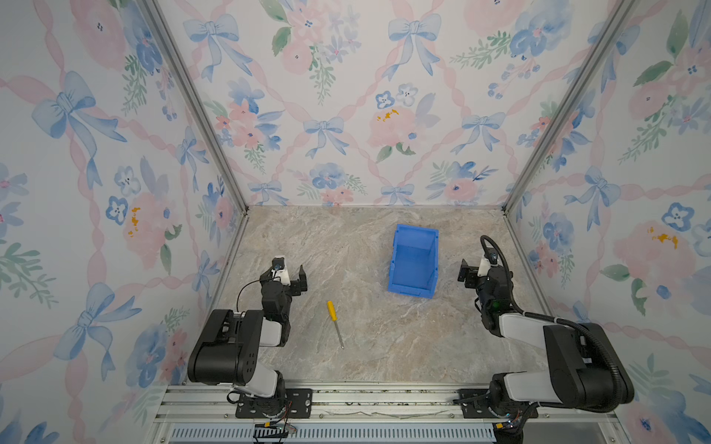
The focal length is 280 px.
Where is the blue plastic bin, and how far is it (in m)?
(415, 255), 1.064 m
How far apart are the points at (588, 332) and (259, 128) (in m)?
1.050
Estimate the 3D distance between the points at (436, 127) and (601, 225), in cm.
57.7
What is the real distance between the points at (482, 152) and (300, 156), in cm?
69.3
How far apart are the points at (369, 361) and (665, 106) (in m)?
0.958
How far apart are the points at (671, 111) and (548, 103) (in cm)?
34.7
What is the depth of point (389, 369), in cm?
81.7
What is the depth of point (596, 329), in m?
0.475
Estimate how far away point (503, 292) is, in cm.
69.3
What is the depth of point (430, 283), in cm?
96.6
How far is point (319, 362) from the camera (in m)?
0.829
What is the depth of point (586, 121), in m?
0.836
